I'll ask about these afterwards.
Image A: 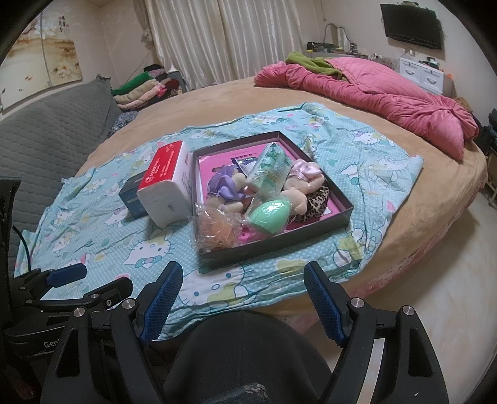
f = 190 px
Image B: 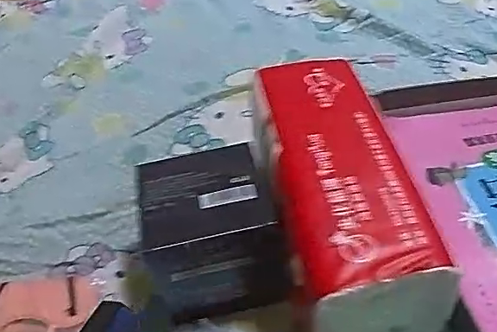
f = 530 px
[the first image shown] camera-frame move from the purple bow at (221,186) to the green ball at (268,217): 61 mm right, 44 mm down and 36 mm back
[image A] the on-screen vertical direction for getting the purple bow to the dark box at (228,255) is down
